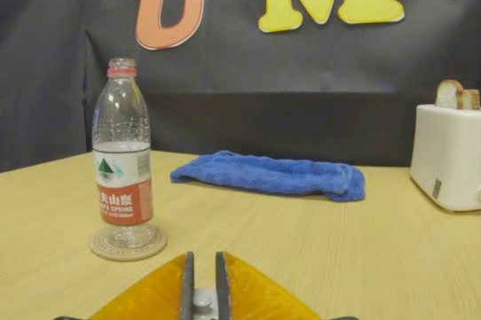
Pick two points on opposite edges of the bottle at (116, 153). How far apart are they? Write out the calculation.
Actual span ≈ 5.5 cm
Opposite edges: (94, 155), (149, 152)
Apparent span = sqrt((149 - 94)^2 + (155 - 152)^2) = 55 px
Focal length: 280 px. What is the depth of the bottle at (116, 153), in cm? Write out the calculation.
Depth = focal length * actual span / apparent span = 280 * 5.5 / 55 = 28.0 cm
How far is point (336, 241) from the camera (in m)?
0.286
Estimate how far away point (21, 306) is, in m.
0.156
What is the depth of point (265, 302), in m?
0.091
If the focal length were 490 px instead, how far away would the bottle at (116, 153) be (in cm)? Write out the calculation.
Depth = focal length * actual span / apparent span = 490 * 5.5 / 55 = 49.0 cm
